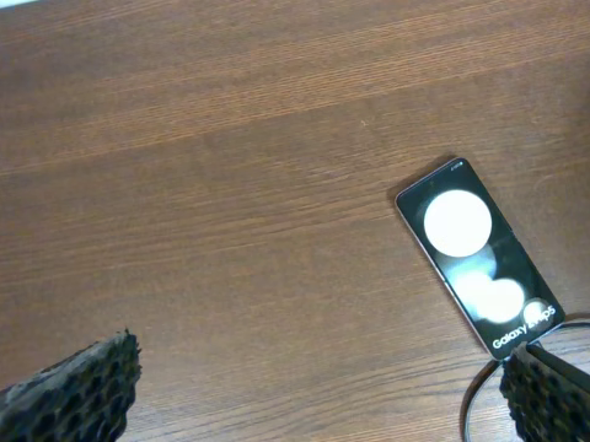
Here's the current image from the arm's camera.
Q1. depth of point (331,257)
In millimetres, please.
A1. Around 345 mm.

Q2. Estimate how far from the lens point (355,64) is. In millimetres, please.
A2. Around 345 mm.

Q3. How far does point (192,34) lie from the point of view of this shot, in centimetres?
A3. Around 36.1 cm.

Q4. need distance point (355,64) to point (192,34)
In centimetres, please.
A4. Around 14.7 cm.

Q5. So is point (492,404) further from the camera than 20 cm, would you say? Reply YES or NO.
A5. YES.

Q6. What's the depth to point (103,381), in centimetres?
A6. Around 8.5 cm.

